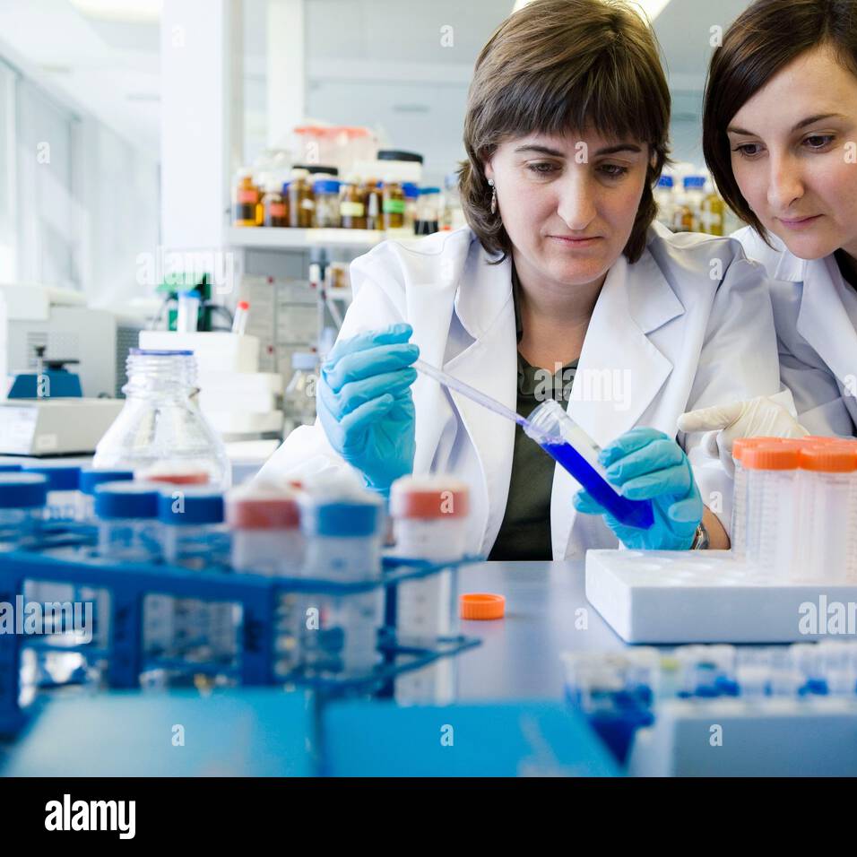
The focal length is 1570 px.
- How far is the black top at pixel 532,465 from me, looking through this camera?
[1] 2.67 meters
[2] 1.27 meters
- [2] 1.27 meters
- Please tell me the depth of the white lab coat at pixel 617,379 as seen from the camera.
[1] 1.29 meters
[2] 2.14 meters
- [1] 1.29 meters
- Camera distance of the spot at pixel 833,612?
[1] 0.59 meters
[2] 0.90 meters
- [2] 0.90 meters
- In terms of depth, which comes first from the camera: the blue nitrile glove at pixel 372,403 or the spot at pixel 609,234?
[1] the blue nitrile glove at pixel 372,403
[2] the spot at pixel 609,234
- [1] the blue nitrile glove at pixel 372,403
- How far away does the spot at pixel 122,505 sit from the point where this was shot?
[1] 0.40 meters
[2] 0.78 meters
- [2] 0.78 meters
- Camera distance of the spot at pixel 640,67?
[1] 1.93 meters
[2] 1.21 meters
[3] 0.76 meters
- [2] 1.21 meters
